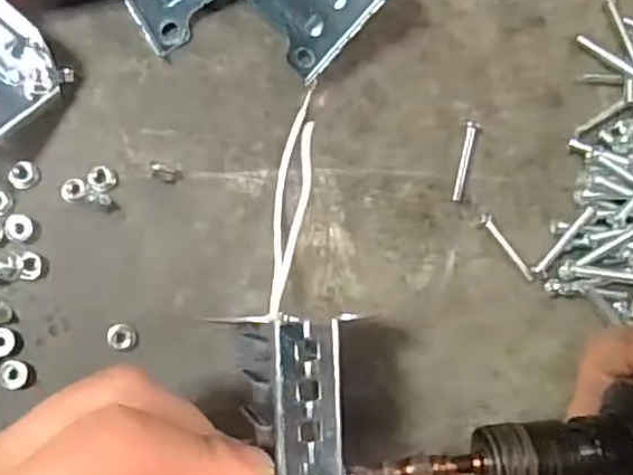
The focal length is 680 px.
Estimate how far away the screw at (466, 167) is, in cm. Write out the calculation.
Edge pixels: (474, 122), (455, 203)
Physical size ≈ 2.8 cm
Apparent size = √((474 - 455)² + (203 - 122)²) = 83 px
Distance = focal length · physical size / apparent size = 680 · 2.8 / 83 = 22.9 cm
